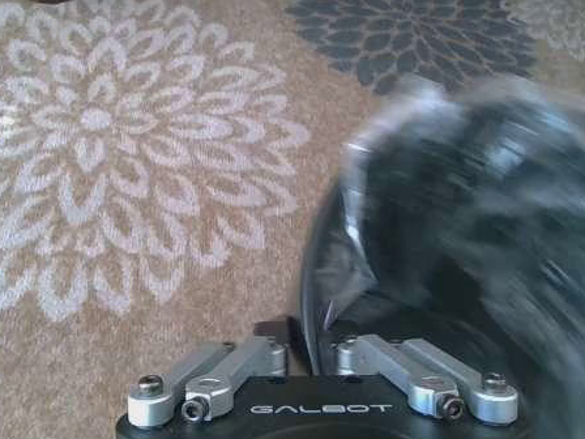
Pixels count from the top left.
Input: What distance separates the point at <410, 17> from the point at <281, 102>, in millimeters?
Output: about 287 mm
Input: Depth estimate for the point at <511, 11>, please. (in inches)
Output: about 32.3 in
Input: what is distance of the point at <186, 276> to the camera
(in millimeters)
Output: about 461 mm
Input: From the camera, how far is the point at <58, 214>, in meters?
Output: about 0.467 m
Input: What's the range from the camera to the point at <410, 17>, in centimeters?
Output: about 75.4 cm
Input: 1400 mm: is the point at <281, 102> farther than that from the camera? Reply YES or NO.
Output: NO
